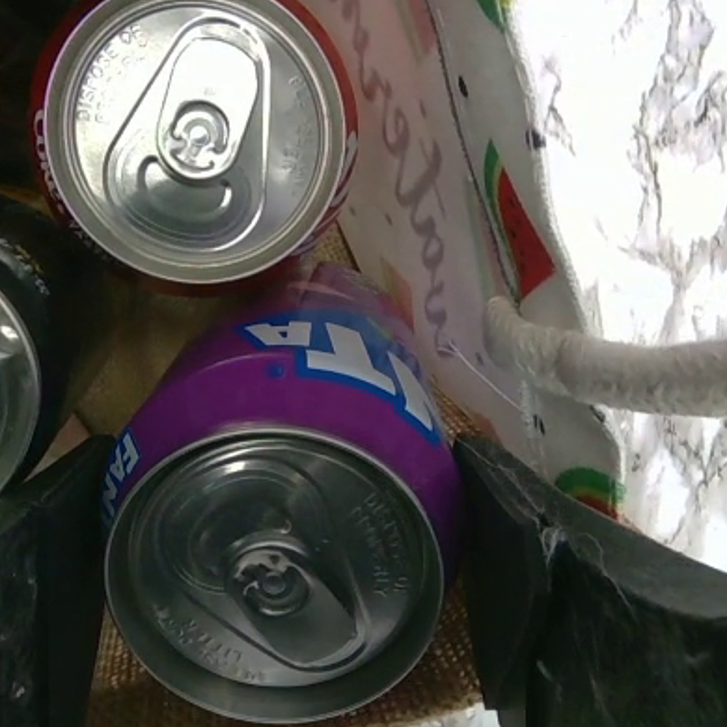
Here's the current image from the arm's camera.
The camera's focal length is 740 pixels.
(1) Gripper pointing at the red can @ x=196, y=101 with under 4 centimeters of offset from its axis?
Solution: no
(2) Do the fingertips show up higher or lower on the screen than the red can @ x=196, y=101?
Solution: lower
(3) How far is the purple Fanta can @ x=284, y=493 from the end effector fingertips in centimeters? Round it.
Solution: 4
